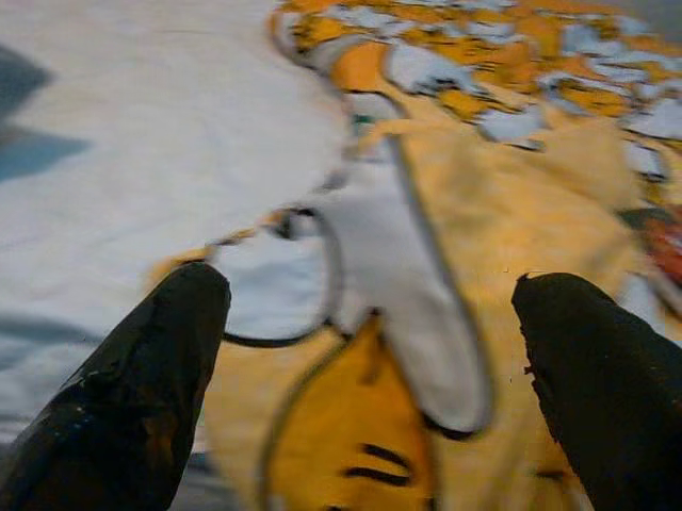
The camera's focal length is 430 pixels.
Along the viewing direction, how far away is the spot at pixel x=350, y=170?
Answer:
31.3 centimetres.
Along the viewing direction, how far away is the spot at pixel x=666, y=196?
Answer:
46.6 centimetres.
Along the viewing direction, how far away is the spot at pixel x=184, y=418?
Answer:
7.0 centimetres.
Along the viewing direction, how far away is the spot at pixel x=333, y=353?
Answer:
28.2 centimetres.
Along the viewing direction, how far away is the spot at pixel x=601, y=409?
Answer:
7.0 centimetres.
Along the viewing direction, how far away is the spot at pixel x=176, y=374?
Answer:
6.9 centimetres.
